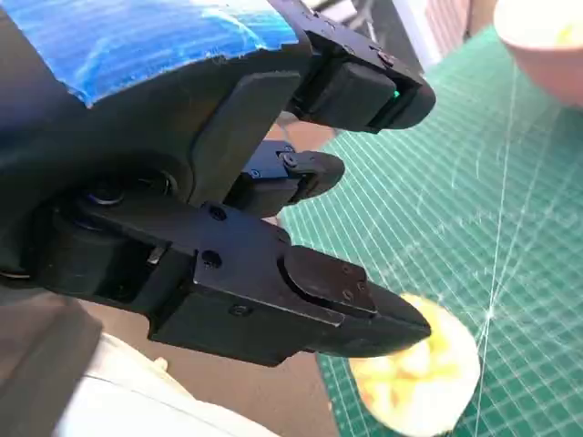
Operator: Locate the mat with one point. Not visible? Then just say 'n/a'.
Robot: (474, 182)
